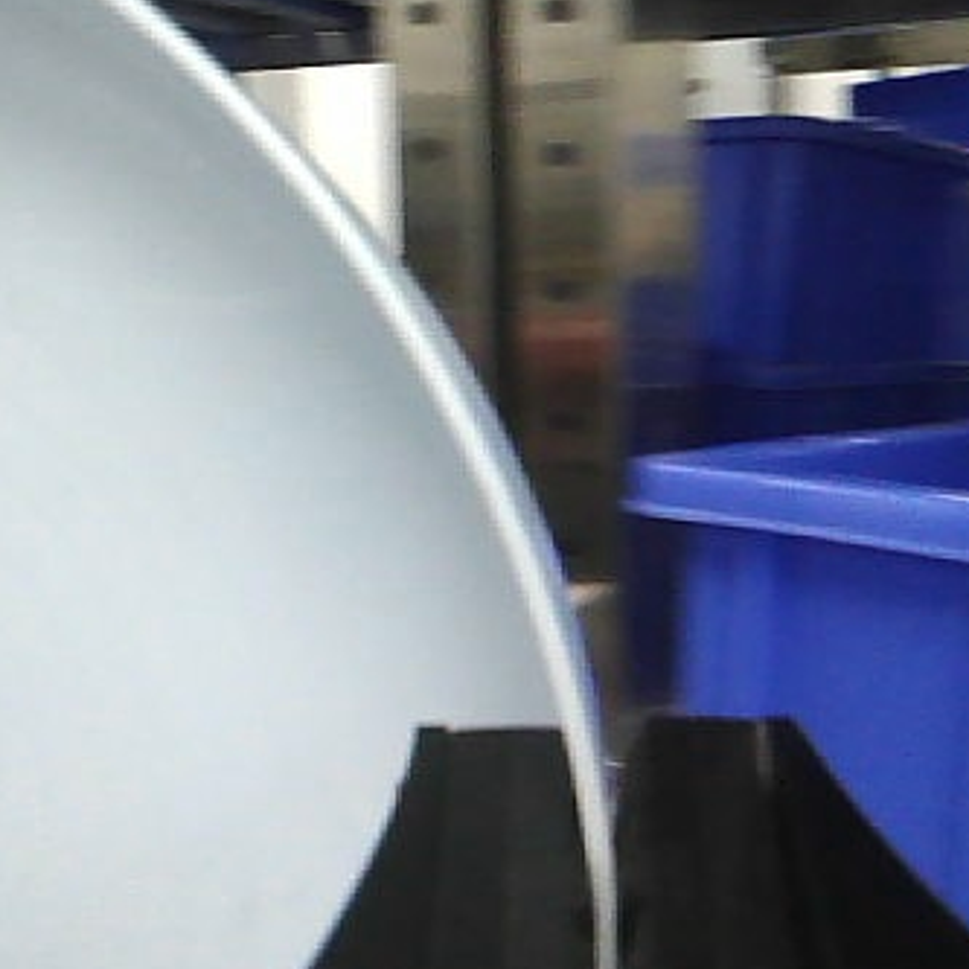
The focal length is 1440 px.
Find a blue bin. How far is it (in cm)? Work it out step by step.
Location: (862, 245)
Endpoints: (861, 126), (861, 365)
Span in the image = 365 − 126 = 239 px
Actual span ≈ 16.3 cm
Depth = focal length × actual span ÷ span in the image = 1440 × 16.3 ÷ 239 = 98.2 cm
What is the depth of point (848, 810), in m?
0.098
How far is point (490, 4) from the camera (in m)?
0.548
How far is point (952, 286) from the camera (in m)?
1.071
